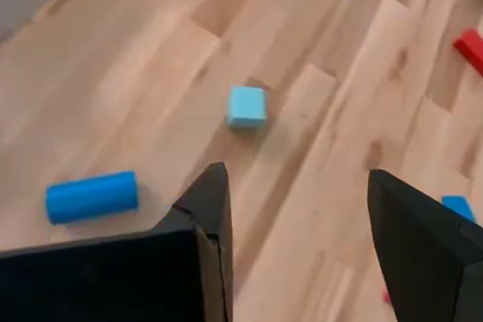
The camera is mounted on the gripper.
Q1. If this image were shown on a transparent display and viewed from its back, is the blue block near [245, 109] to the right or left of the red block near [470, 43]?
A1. right

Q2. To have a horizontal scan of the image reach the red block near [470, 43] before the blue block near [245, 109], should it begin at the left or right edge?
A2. right

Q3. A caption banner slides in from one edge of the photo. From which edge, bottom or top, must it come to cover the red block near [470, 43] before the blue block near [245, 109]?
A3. top

